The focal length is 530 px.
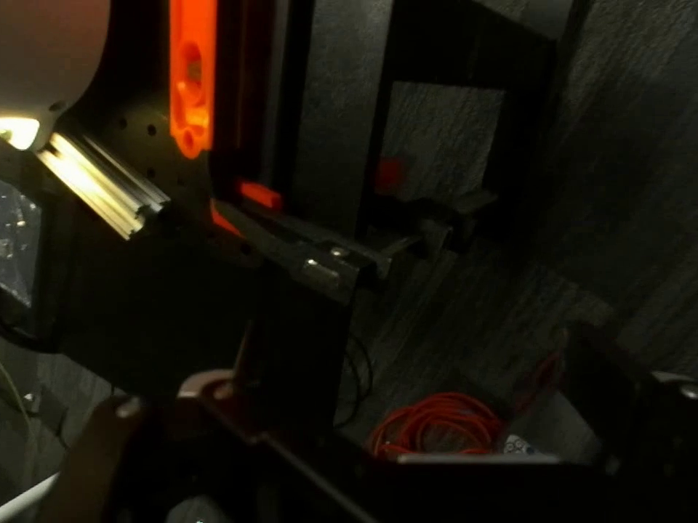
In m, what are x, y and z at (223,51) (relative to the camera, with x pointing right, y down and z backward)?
(-0.056, -0.093, -0.235)

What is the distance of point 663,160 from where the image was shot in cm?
87.4

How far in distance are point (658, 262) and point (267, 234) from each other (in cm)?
86.9

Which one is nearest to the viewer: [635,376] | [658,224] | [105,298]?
[635,376]

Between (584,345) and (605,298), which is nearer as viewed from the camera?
(584,345)

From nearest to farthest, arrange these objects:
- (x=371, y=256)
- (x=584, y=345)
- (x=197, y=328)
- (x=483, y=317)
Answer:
(x=584, y=345), (x=371, y=256), (x=197, y=328), (x=483, y=317)

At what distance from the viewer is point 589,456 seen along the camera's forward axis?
1.006m

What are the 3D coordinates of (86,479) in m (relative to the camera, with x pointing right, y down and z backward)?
(-0.043, 0.036, -0.085)

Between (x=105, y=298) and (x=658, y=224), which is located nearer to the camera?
(x=105, y=298)

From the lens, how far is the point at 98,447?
93 mm

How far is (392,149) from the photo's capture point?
1.095m

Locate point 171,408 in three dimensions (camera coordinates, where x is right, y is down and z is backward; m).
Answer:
(-0.039, 0.032, -0.115)

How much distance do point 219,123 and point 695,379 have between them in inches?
38.68

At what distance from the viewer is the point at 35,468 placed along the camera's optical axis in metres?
2.261

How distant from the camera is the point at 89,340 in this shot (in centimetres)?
41.3

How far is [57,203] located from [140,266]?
9.3 cm

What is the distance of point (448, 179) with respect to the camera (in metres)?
1.053

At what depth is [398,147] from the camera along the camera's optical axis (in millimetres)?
1089

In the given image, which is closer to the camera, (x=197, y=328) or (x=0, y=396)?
(x=197, y=328)

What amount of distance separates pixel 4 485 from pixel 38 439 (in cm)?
55.5

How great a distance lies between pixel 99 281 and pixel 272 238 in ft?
0.694

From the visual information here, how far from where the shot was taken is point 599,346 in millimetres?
144

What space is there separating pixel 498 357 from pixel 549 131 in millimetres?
449
